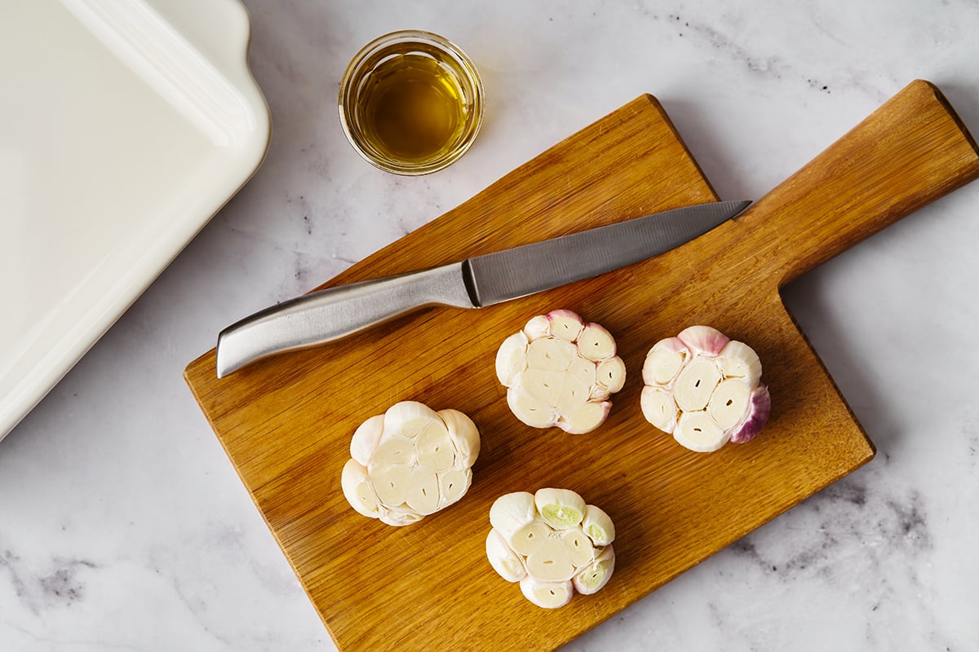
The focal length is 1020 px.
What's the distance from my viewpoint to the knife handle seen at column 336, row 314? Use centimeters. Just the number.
42.4
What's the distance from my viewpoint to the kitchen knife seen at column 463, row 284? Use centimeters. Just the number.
42.7
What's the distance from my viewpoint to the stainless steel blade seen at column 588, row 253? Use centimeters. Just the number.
42.9
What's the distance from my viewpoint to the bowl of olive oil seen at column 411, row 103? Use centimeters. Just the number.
45.3
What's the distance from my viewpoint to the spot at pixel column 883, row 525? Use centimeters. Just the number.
46.0
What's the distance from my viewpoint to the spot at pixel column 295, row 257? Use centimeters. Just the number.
46.6
